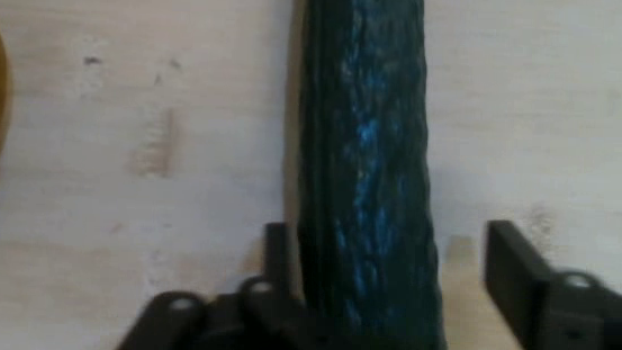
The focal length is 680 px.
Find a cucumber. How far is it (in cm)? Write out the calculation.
Location: (368, 252)
Edges: (300, 118), (425, 110)
Apparent span = √((425 - 300)² + (118 - 110)²) = 125 px
True span ≈ 3.5 cm
Distance from the camera = focal length · true span / apparent span = 680 · 3.5 / 125 = 19.0 cm
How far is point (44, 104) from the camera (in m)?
0.224
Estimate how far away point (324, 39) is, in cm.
19.4
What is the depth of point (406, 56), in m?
0.190
